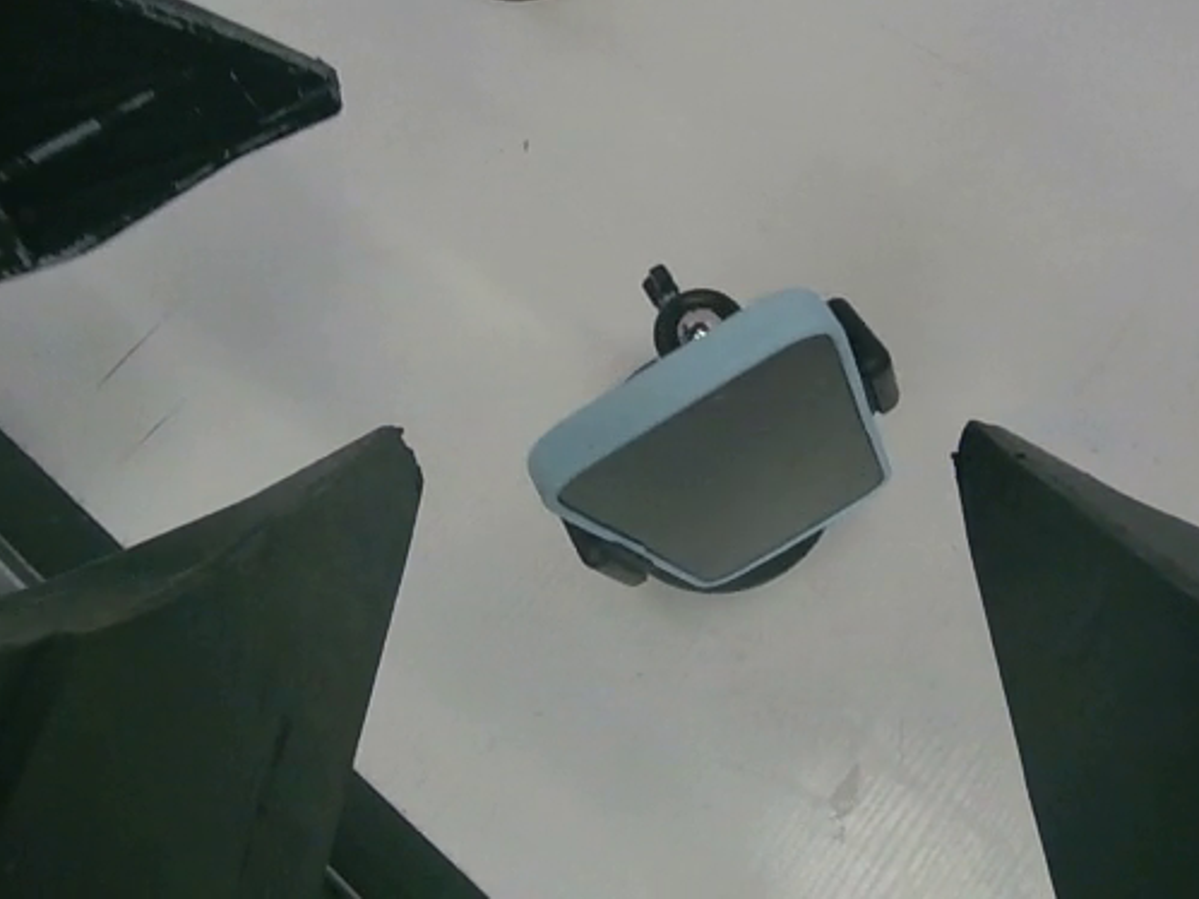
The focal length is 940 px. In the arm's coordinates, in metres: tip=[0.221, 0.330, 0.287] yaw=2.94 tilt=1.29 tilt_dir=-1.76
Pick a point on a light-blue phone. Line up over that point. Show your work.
Light-blue phone: pixel (717, 443)
Where the gripper would land: (726, 627)
Offset right in the image ≈ 0.003 m
Offset up in the image ≈ 0.019 m
Image right, in the arm's axes = (cos(yaw), sin(yaw)) = (cos(2.94), sin(2.94)) = (-0.980, 0.200)
Image up, in the arm's axes = (-sin(yaw), cos(yaw)) = (-0.200, -0.980)
Move = offset right × image right + offset up × image up = 0.003 × (-0.980, 0.200) + 0.019 × (-0.200, -0.980) = (-0.007, -0.018) m
Goal = tip + move = (0.221, 0.330) + (-0.007, -0.018) = (0.214, 0.312) m
Length of the move = √((-0.007)² + (-0.018)²) = 0.019 m
Lined up before moving (within 0.02 m)? 0.019 < 0.02, so yes
